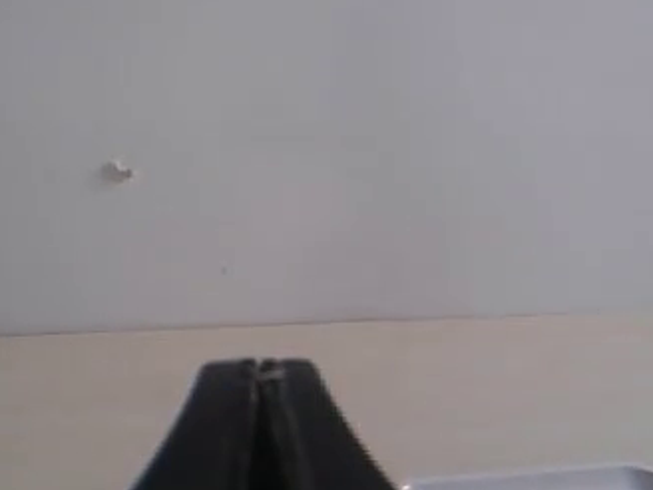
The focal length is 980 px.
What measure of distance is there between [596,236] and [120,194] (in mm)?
409

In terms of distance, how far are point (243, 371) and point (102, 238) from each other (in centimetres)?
59.0

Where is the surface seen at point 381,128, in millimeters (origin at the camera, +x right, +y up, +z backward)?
(41, 87, -729)

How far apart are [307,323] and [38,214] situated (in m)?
0.233

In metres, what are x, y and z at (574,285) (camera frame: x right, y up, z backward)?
(0.210, -0.034, -0.864)

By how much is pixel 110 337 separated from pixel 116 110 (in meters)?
0.172

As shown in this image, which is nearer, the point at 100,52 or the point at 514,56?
the point at 100,52

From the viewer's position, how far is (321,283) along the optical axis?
769mm

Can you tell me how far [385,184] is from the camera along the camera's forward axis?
751mm

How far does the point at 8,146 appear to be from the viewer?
63.1 cm

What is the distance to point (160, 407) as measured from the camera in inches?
24.81

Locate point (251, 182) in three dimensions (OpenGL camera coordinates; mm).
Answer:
(-54, 45, -708)

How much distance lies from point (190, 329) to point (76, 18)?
0.826ft

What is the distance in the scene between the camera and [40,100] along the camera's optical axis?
62.6cm

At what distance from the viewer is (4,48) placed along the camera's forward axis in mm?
604

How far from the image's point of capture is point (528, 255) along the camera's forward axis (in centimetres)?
83.3

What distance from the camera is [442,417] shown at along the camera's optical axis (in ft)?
2.205

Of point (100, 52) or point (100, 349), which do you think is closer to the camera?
point (100, 52)

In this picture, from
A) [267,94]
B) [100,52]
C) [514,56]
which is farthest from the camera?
[514,56]

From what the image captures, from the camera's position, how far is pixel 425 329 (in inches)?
31.55

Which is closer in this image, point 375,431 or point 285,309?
point 375,431

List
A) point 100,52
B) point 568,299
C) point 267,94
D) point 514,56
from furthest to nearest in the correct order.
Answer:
1. point 568,299
2. point 514,56
3. point 267,94
4. point 100,52

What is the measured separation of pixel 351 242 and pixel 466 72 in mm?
155
